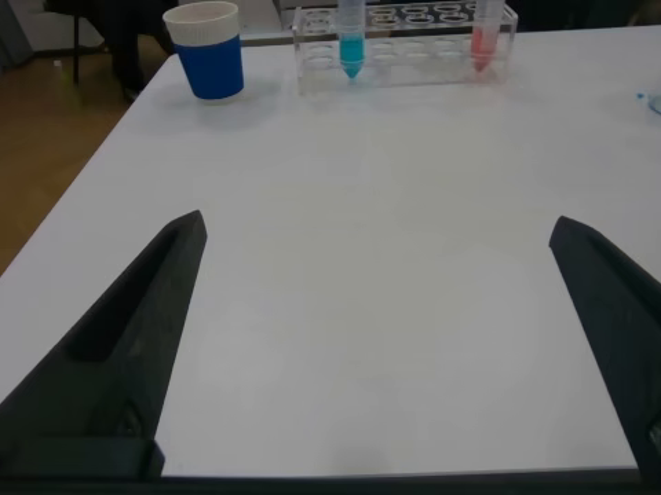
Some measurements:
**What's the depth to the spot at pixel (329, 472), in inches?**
8.3 inches

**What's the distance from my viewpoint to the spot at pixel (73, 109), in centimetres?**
220.7 centimetres

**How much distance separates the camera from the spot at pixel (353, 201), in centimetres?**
36.0 centimetres

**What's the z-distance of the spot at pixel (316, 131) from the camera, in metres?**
0.447 metres

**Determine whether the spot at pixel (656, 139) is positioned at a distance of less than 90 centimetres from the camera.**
yes

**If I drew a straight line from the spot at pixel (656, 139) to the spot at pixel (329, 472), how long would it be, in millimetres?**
412 millimetres

